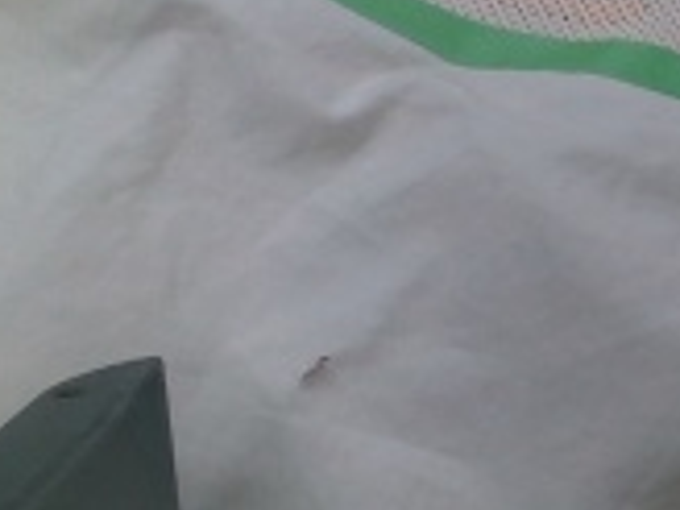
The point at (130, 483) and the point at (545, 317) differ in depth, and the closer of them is the point at (130, 483).
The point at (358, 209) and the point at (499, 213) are 0.8 inches apart.
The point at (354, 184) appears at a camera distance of 5.0 inches.
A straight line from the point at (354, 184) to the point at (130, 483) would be 2.3 inches long.
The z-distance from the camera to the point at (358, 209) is 4.9 inches.
